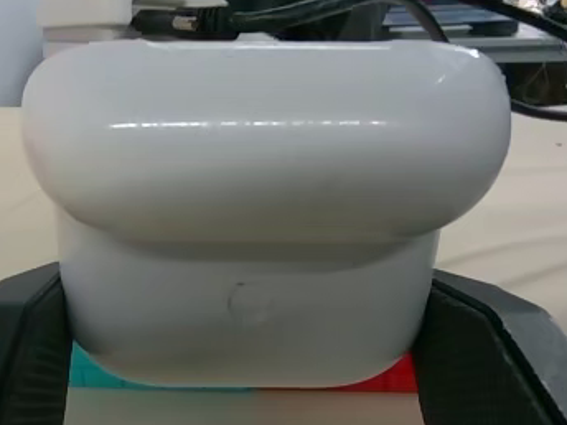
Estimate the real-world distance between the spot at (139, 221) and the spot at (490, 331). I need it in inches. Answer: ~1.6 inches
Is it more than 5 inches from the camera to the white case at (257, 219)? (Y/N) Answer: N
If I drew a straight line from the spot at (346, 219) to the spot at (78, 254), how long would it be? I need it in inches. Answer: ~1.3 inches
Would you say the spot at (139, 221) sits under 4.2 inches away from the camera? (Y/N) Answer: Y
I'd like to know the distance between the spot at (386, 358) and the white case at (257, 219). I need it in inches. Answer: ~1.2 inches
